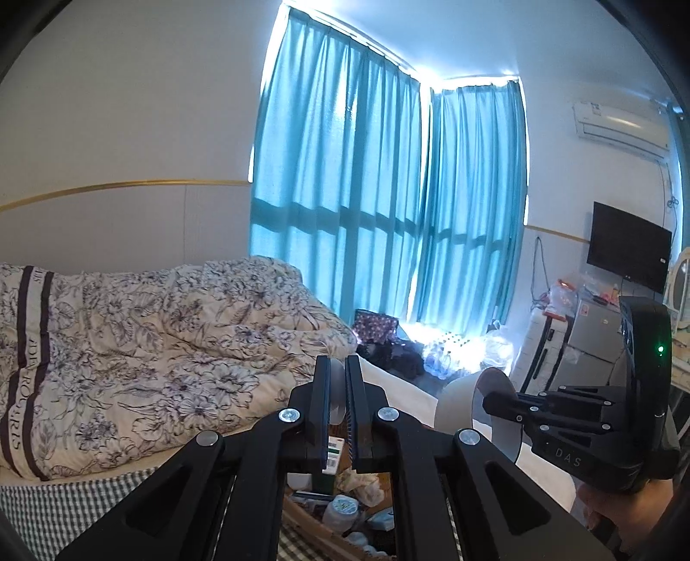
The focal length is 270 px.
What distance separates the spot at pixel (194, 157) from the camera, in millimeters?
Around 950 millimeters.
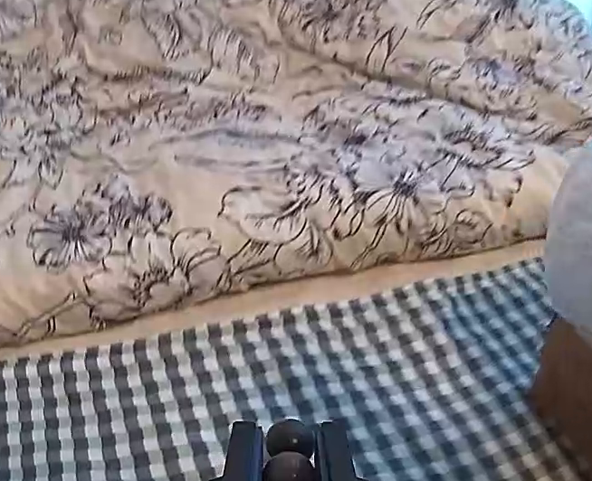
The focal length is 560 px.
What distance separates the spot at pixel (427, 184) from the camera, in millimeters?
Around 475 millimeters.
